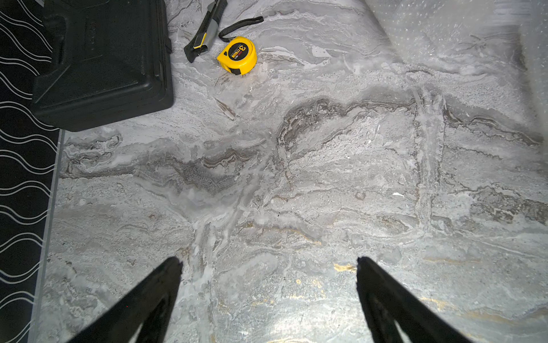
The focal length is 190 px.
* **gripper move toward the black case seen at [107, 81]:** Left by 0.24m; up by 0.06m; forward by 0.24m.
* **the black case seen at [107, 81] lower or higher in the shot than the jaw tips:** Higher.
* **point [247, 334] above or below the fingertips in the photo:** Below.
